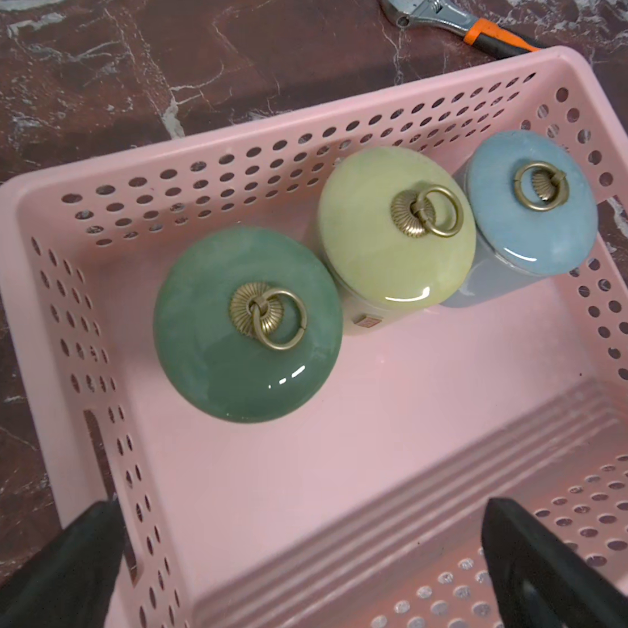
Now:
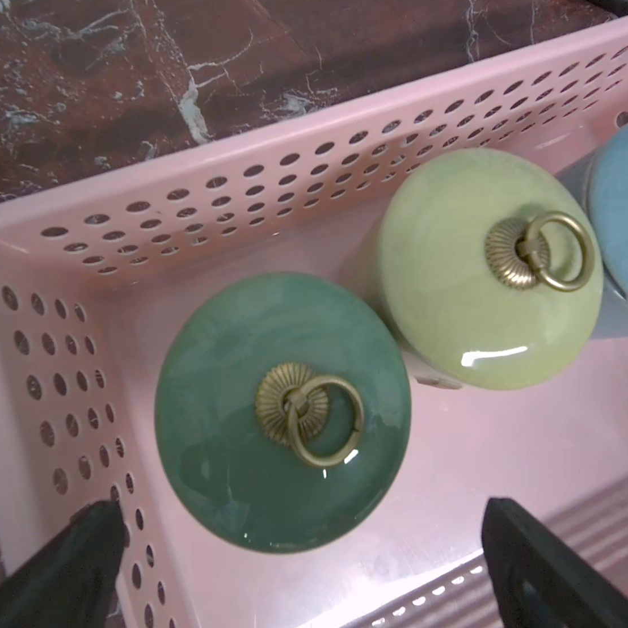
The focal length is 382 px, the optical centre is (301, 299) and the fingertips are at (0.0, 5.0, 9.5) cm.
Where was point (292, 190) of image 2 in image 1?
[256, 180]
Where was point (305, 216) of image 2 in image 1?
[267, 206]
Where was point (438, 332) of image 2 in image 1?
[360, 267]
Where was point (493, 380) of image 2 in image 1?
[400, 302]
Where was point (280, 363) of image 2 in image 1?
[247, 281]
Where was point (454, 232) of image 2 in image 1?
[369, 198]
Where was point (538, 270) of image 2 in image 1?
[424, 222]
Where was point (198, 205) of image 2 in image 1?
[183, 186]
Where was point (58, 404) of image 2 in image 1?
[71, 333]
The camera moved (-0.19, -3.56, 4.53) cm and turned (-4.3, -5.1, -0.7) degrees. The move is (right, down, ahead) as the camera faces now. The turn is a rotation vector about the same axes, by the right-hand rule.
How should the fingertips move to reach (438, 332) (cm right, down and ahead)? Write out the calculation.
In image 1: (360, 267)
Lens distortion: small
Without the rotation = (360, 267) rotated by (4.3, 5.1, 0.7) degrees = (397, 238)
Parallax in y = 238 - 332 = -94 px
Pixels from centre = 238 - 299 = -61 px
Depth = (focal length × move down - pixels from centre × move ahead) / parallax = (382 × (-3.56) - (-61) × 4.53) / (-94) = (-1359.92 - (-276.33)) / (-94) = -1083.59 / (-94) = 11.5 cm
Right of the camera = (x - centre x) × depth / focal length = (438 - 301) × 11.5 / 382 = 4.1 cm
Down from the camera = (y - centre y) × depth / focal length = (332 - 299) × 11.5 / 382 = 1.0 cm
From the fingertips = (right, down, depth) - fingertips = (4.1, 1.0, 11.5) - (0.0, 5.0, 9.5) = (4.1, -4.0, 2.0) cm
If I closed now, would that point be between the fingertips? no
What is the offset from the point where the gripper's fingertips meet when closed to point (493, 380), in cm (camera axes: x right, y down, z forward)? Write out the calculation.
In image 1: (400, 302)
Lens distortion: small
Without the rotation = (400, 302) rotated by (4.3, 5.1, 0.7) degrees = (438, 274)
Parallax in y = 274 - 380 = -106 px
Pixels from centre = 274 - 299 = -25 px
Depth = (focal length × move down - pixels from centre × move ahead) / parallax = (382 × (-3.56) - (-25) × 4.53) / (-106) = (-1359.92 - (-113.25)) / (-106) = -1246.67 / (-106) = 11.8 cm
Right of the camera ≈ 5.9 cm
Down from the camera ≈ 2.3 cm
From the fingertips = (right, down, depth) - fingertips = (5.9, 2.3, 11.8) - (0.0, 5.0, 9.5) = (5.9, -2.7, 2.3) cm
If I closed now, would that point be between the fingertips? no
